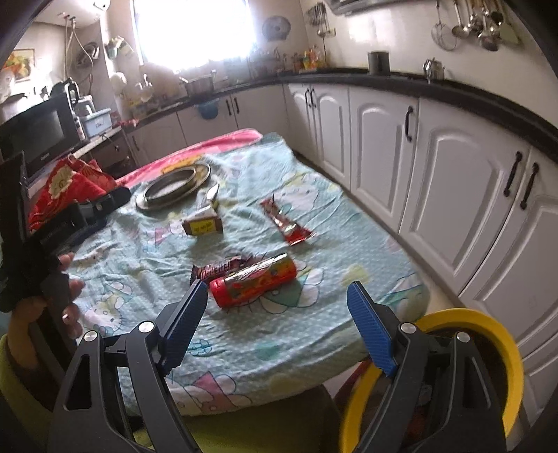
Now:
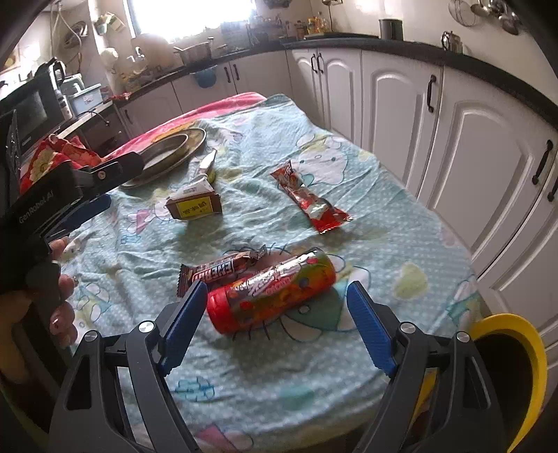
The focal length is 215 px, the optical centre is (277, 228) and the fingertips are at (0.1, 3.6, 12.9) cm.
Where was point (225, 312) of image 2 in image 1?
[223, 290]
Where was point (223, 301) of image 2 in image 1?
[221, 284]
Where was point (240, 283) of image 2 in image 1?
[233, 273]
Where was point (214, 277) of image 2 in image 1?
[216, 272]
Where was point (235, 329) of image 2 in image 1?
[229, 304]
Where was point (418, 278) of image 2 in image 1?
[361, 274]
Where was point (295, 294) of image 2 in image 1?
[268, 280]
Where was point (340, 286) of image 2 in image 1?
[302, 278]
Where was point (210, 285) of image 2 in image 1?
[213, 277]
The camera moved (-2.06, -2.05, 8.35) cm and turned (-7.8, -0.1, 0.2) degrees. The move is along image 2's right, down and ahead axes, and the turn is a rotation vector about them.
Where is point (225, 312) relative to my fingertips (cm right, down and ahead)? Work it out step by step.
Match in image 1: (223, 290)
Lens distortion: small
Without the rotation = (223, 290) rotated by (7.8, 0.1, -0.2) degrees = (225, 259)
Disparity in y = 259 − 312 = -53 px
Pixels from centre = 259 − 228 = 31 px
Depth = (focal length × move down − pixels from centre × move ahead) / disparity = (215 × (-2.05) − 31 × 8.35) / (-53) = (-440.75 − 258.85) / (-53) = -699.6 / (-53) = 13.2 cm
Right of the camera ≈ -3.5 cm
Down from the camera ≈ 5.6 cm
From the fingertips = (right, down, depth) − fingertips = (-3.5, 5.6, 13.2) − (0.1, 3.6, 12.9) = (-3.6, 2.0, 0.3) cm
Between the fingers? no
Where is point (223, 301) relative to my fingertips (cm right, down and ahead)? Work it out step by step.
Match in image 1: (221, 284)
Lens distortion: small
Without the rotation = (221, 284) rotated by (7.8, 0.1, -0.2) degrees = (223, 254)
Disparity in y = 254 − 301 = -47 px
Pixels from centre = 254 − 228 = 26 px
Depth = (focal length × move down − pixels from centre × move ahead) / disparity = (215 × (-2.05) − 26 × 8.35) / (-47) = (-440.75 − 217.1) / (-47) = -657.85 / (-47) = 14.0 cm
Right of the camera ≈ -3.8 cm
Down from the camera ≈ 5.1 cm
From the fingertips = (right, down, depth) − fingertips = (-3.8, 5.1, 14.0) − (0.1, 3.6, 12.9) = (-3.9, 1.5, 1.1) cm
Between the fingers? maybe
